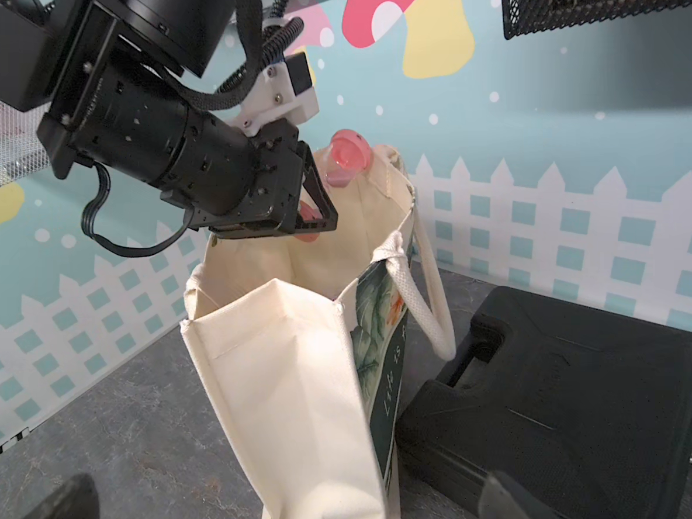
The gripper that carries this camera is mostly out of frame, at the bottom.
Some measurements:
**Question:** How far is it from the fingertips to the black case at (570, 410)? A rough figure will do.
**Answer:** 13 inches in a straight line.

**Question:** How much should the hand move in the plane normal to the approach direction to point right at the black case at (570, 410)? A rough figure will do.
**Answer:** You'd move 9 inches right and 6 inches down.

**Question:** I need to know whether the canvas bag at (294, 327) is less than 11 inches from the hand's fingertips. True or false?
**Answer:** True

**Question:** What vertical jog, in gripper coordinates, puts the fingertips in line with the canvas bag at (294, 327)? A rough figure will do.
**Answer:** Go 2 inches down.

